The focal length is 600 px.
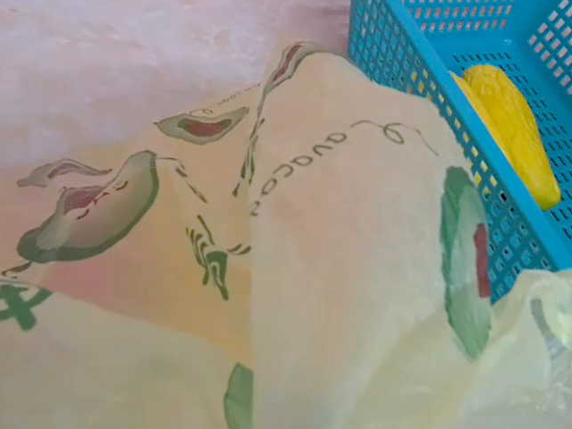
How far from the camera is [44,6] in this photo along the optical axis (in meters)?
0.452

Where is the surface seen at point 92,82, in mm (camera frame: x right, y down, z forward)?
(-140, -90, 423)

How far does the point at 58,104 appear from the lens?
1.325 ft

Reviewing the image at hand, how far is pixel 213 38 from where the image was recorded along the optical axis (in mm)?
483

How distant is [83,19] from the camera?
455 mm

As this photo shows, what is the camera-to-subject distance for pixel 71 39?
1.445 ft

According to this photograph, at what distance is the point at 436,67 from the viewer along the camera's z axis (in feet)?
1.180

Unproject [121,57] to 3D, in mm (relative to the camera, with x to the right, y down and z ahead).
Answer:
(-125, -112, 443)

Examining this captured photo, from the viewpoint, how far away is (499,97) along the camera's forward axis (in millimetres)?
439

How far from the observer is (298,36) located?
0.513 meters

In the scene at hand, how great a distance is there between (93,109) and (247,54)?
136mm

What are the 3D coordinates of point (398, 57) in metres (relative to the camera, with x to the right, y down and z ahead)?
(0.077, -0.103, 0.412)

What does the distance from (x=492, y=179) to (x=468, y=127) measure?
0.098ft

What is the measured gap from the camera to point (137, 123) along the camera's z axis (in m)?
0.412
